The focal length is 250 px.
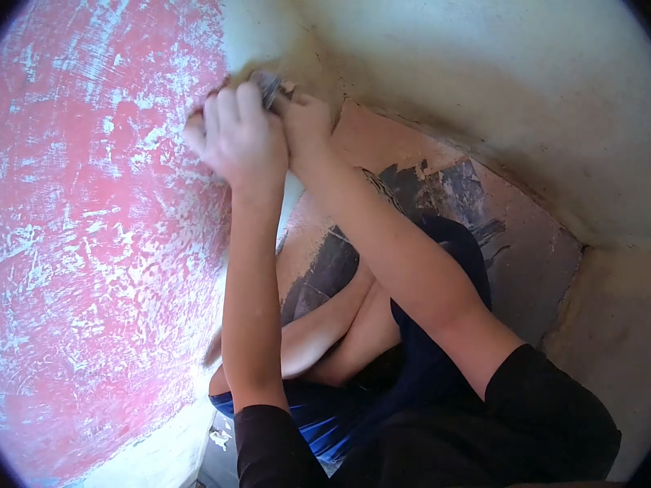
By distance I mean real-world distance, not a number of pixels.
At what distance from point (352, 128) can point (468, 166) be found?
0.270 m

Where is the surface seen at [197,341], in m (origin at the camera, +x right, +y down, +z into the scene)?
(-0.241, 0.184, 0.403)

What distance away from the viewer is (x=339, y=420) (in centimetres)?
41.2

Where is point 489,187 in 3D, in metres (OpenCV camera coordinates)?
(0.352, -0.123, 0.446)

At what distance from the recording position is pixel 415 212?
19.44 inches

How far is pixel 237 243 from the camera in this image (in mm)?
267

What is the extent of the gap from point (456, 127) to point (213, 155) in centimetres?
40.0

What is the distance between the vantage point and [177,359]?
356mm

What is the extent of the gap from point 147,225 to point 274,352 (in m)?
0.210

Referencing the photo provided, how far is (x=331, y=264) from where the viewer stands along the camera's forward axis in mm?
553

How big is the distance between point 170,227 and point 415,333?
15.06 inches

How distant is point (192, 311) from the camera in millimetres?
355

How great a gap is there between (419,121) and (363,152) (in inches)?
5.68

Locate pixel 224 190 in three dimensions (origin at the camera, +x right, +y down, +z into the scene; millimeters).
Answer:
(-132, -70, 304)

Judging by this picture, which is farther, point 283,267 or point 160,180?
point 283,267

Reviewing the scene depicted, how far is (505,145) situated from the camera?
316mm

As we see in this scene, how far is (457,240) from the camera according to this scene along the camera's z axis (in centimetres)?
30.2

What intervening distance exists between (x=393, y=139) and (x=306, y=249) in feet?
1.033

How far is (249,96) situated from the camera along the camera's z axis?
0.194 metres
